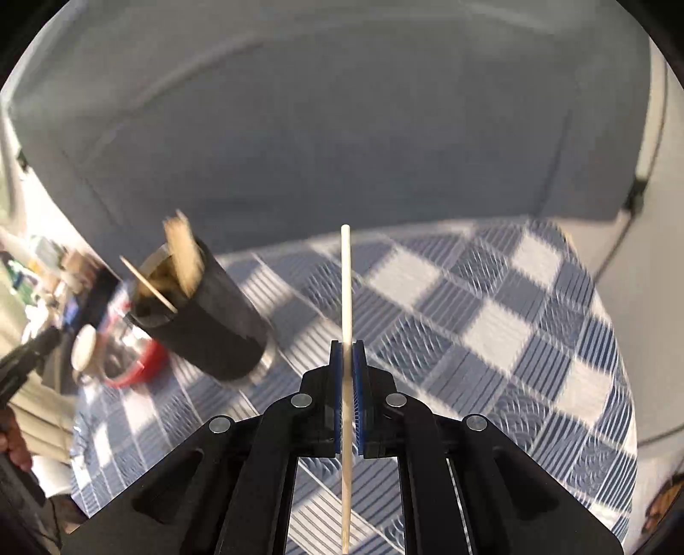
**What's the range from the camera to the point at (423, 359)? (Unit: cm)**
27.7cm

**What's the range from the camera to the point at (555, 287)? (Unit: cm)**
28.0cm

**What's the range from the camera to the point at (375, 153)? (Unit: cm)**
29.0cm

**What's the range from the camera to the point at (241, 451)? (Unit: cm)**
6.1cm

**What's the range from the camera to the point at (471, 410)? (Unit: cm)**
22.9cm

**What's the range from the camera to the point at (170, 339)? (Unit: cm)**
20.2cm

